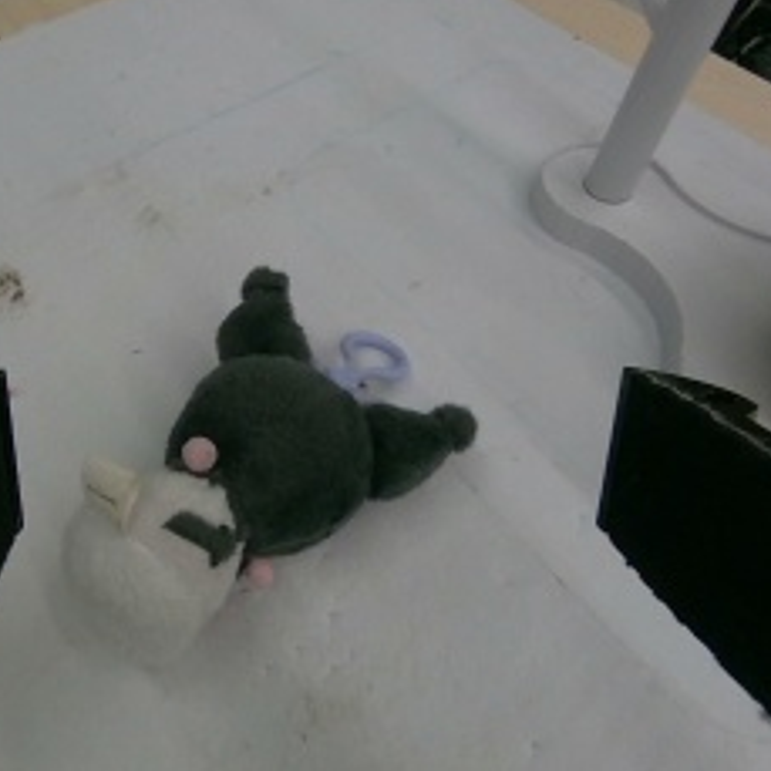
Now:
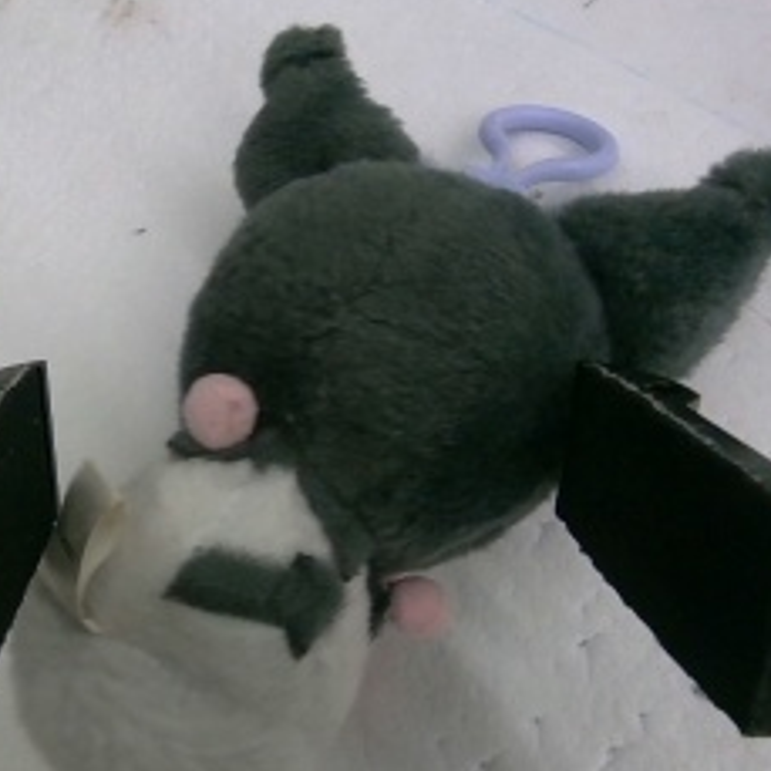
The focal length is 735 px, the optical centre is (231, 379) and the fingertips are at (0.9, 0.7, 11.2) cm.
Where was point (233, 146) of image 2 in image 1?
[218, 323]
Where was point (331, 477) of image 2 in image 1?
[242, 497]
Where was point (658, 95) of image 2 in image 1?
[435, 345]
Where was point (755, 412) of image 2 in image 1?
[441, 514]
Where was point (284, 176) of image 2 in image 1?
[244, 348]
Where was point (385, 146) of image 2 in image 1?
[297, 348]
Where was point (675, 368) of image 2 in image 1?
[395, 490]
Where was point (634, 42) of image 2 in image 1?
[431, 313]
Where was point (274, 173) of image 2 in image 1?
[239, 345]
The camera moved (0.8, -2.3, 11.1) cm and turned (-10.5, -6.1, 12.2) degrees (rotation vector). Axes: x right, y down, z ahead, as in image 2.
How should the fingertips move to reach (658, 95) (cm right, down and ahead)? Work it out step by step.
Same point in image 1: (435, 345)
Lens distortion: small
Without the rotation = (435, 345) rotated by (10.5, 6.1, -12.2) degrees = (502, 150)
Disparity in x = 502 - 658 = -156 px
Pixels from centre = 502 - 231 = 271 px
Depth = (focal length · move right - pixels from centre · move ahead) / disparity = (735 · 0.8 - 271 · 11.1) / (-156) = (588 - 3008.1) / (-156) = -2420.1 / (-156) = 15.5 cm
Right of the camera = (x - centre x) · depth / focal length = (658 - 231) · 15.5 / 735 = 9.0 cm
Down from the camera = (y - centre y) · depth / focal length = (95 - 379) · 15.5 / 735 = -6.0 cm
From the fingertips = (right, down, depth) - fingertips = (9.0, -6.0, 15.5) - (0.9, 0.7, 11.2) = (8.1, -6.7, 4.3) cm
Between the fingers? no
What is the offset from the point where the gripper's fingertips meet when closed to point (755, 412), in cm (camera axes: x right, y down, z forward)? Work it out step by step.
Same point in image 1: (441, 514)
Lens distortion: small
Without the rotation = (441, 514) rotated by (10.5, 6.1, -12.2) degrees = (536, 324)
Disparity in x = 536 - 755 = -219 px
Pixels from centre = 536 - 231 = 305 px
Depth = (focal length · move right - pixels from centre · move ahead) / disparity = (735 · 0.8 - 305 · 11.1) / (-219) = (588 - 3385.5) / (-219) = -2797.5 / (-219) = 12.8 cm
Right of the camera = (x - centre x) · depth / focal length = (755 - 231) · 12.8 / 735 = 9.1 cm
Down from the camera = (y - centre y) · depth / focal length = (412 - 379) · 12.8 / 735 = 0.6 cm
From the fingertips = (right, down, depth) - fingertips = (9.1, 0.6, 12.8) - (0.9, 0.7, 11.2) = (8.2, -0.1, 1.6) cm
Between the fingers? no
